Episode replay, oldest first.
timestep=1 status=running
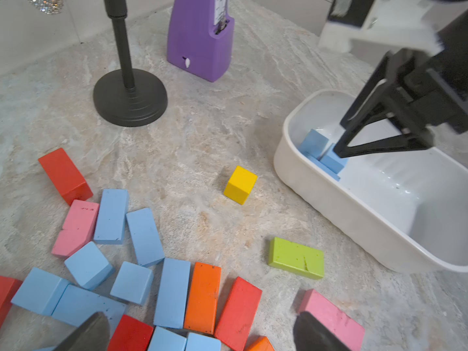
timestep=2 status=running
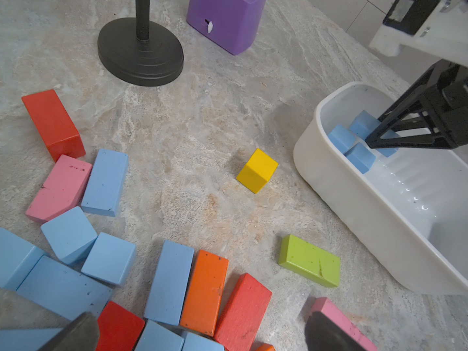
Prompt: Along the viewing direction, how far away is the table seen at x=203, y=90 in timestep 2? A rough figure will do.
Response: 30 centimeters

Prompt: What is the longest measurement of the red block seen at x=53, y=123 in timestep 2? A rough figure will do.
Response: 6 centimeters

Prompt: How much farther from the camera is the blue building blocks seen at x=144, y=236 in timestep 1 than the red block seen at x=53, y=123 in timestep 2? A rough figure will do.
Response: 4 centimeters

